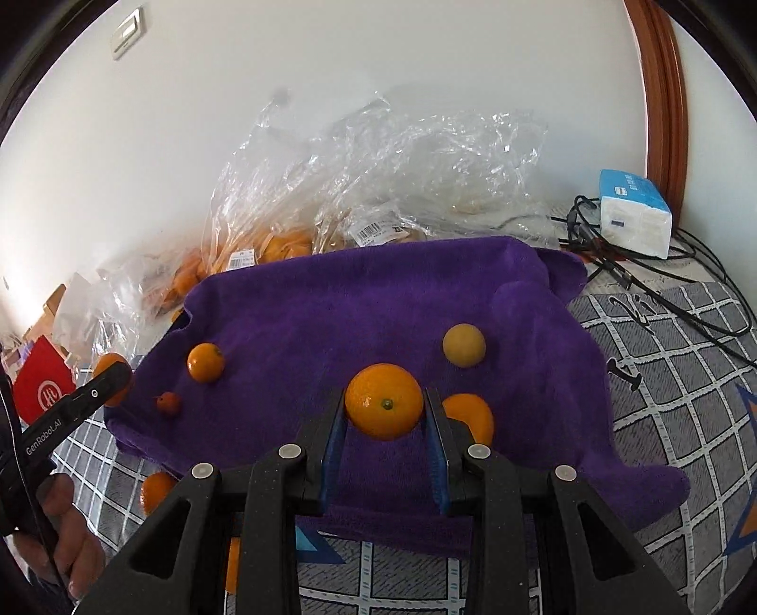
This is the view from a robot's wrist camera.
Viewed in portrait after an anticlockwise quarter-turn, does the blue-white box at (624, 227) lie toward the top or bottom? top
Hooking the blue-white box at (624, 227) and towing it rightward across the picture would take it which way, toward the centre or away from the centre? away from the centre
